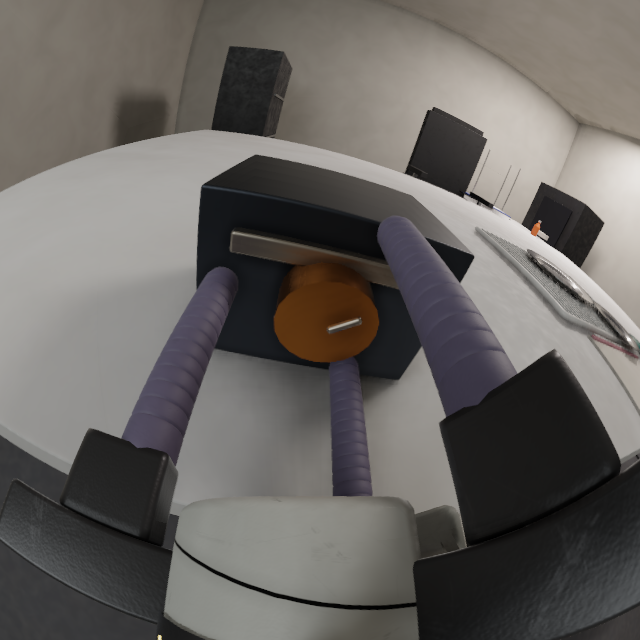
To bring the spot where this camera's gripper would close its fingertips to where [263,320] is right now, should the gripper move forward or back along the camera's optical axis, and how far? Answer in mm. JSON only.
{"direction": "forward", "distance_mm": 28}

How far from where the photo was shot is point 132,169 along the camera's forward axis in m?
0.487

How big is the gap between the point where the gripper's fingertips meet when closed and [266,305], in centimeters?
3.8

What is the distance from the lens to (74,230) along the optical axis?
252mm

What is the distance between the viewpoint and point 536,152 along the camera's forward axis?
2.623m

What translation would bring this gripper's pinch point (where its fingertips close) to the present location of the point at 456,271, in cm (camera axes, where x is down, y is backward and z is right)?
(-1.4, -0.7, 7.8)

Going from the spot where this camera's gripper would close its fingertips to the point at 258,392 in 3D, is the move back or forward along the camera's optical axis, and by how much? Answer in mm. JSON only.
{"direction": "forward", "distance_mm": 29}

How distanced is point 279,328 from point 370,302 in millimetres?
46

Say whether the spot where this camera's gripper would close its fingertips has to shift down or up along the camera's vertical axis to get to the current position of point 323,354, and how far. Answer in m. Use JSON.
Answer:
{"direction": "down", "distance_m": 0.032}

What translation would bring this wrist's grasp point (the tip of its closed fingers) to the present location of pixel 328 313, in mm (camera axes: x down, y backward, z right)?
(10, 6, 4)

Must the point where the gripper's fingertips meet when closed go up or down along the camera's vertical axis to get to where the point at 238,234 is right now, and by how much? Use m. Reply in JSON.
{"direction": "up", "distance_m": 0.027}

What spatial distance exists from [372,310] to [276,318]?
46 millimetres

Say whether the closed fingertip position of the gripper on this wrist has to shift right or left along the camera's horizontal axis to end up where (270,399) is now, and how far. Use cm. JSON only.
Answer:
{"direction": "left", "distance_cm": 3.0}

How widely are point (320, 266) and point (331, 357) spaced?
0.164 ft

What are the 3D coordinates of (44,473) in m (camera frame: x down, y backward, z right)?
(0.486, -0.495, -0.872)

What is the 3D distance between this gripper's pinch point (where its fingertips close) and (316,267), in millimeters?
13

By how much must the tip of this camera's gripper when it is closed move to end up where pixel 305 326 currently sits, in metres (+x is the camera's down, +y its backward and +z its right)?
(0.017, 0.001, -0.007)

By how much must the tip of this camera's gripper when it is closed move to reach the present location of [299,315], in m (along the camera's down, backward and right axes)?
(0.011, 0.006, -0.010)

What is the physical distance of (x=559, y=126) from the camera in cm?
229.2

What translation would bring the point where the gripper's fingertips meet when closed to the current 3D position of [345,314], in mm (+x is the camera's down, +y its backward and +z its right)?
(11, 6, 12)
